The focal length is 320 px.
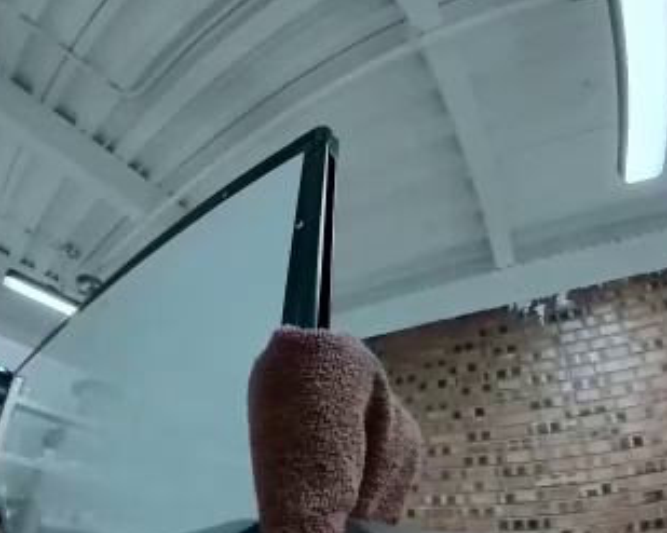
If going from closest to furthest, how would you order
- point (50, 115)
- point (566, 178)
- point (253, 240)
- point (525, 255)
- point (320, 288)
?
1. point (320, 288)
2. point (253, 240)
3. point (50, 115)
4. point (566, 178)
5. point (525, 255)

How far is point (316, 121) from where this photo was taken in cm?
146.2

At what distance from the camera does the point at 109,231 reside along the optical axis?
1.884m

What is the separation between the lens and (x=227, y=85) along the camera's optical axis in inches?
51.60

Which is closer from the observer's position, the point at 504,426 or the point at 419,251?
the point at 504,426

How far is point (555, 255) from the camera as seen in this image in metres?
1.668

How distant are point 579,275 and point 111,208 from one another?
2584 millimetres

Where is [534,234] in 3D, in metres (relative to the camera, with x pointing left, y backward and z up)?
(-1.131, -1.787, 0.231)

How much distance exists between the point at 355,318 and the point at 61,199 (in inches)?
77.88

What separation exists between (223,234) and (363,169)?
1463 millimetres

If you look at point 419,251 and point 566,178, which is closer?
point 566,178

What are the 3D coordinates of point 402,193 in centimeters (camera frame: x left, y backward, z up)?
(-34.8, -171.6, 37.8)

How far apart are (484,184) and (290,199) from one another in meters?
1.433

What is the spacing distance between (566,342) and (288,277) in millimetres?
1677

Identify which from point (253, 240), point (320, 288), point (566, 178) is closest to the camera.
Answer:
point (320, 288)

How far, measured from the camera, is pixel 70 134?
1.305m

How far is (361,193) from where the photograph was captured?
172.9cm

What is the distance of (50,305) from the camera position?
175.3cm

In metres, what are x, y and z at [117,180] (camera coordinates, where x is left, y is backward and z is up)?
(1.023, -1.458, 0.474)

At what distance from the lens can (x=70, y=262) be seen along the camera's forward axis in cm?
206.8

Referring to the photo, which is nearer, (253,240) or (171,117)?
(253,240)

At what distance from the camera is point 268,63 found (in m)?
1.255

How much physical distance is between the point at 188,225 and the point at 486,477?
154.3 centimetres
